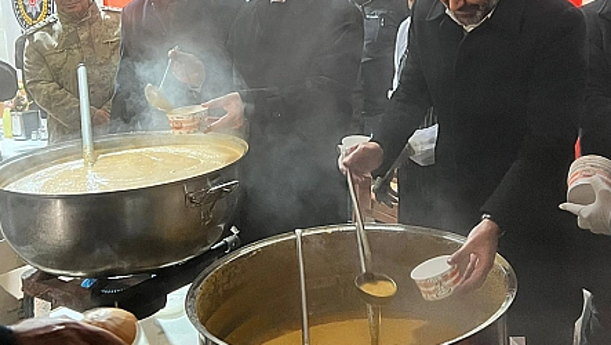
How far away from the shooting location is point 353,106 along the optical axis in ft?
4.94

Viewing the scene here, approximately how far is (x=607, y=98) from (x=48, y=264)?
3.16 ft

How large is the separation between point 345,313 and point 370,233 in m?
0.17

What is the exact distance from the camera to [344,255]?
1366mm

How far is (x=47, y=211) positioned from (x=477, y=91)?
2.44ft

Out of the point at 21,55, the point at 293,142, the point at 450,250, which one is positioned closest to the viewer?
the point at 450,250

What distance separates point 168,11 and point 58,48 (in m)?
0.38

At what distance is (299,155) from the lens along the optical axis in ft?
5.37

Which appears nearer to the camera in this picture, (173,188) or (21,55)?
(173,188)

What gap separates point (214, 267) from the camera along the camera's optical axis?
3.98 feet

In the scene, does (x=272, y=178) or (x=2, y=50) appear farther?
(x=2, y=50)

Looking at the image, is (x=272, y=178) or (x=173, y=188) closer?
(x=173, y=188)

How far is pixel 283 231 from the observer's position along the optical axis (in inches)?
65.5

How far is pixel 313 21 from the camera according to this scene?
1.53 metres

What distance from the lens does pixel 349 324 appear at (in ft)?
4.47

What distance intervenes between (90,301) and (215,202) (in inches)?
11.1

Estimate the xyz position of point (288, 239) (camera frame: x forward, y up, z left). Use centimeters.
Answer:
(133, -12, 3)

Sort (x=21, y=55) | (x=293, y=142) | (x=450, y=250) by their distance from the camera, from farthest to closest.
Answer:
(x=21, y=55) → (x=293, y=142) → (x=450, y=250)

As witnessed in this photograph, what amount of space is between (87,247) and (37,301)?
1.72 feet

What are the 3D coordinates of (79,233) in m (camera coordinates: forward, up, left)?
(1.26, -0.10, 0.37)

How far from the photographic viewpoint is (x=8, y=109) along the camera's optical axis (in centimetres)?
206

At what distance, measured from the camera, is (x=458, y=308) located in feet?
4.13

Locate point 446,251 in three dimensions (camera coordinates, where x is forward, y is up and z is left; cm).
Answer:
(124, -13, -23)
